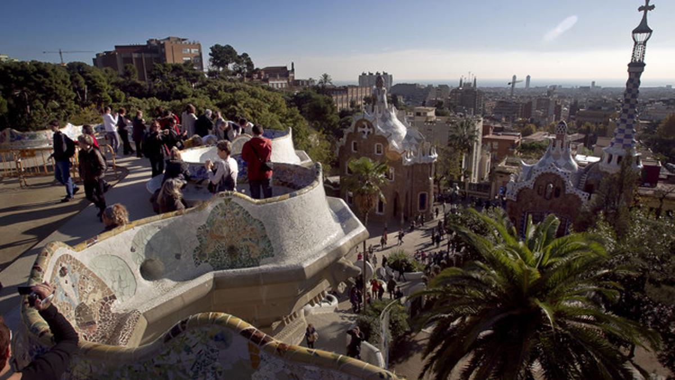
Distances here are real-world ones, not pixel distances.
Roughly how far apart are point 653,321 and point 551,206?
13.6m

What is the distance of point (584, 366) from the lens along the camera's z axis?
5.91 meters

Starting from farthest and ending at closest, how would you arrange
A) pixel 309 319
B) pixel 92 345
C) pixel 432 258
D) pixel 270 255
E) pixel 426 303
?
pixel 432 258 → pixel 426 303 → pixel 309 319 → pixel 270 255 → pixel 92 345

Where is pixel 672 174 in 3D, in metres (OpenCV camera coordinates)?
(23.66, -1.07, 28.61)

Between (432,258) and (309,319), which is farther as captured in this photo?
(432,258)

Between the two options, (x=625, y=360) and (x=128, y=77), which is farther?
(x=128, y=77)

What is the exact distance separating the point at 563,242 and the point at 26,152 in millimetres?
12693

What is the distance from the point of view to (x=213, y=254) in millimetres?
5137

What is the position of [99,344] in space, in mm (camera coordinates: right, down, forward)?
(-1580, 1022, 2686)

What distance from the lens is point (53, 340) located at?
2.66 meters

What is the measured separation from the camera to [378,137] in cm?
2777

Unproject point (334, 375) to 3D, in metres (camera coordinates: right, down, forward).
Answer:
(-0.01, 1.07, 2.34)

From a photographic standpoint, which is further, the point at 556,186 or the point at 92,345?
the point at 556,186

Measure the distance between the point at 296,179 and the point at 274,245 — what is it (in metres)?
2.36

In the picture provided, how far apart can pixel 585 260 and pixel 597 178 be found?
18.3 m

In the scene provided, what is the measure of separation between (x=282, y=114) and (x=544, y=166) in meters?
26.6

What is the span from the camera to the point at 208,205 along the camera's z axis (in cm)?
501

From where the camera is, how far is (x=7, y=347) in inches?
92.7

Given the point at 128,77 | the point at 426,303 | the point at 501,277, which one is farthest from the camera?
the point at 128,77

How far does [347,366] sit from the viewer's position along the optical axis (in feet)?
7.59

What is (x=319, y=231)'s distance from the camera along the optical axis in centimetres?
598

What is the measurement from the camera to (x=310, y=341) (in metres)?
8.62

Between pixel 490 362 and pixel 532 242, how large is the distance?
127 inches
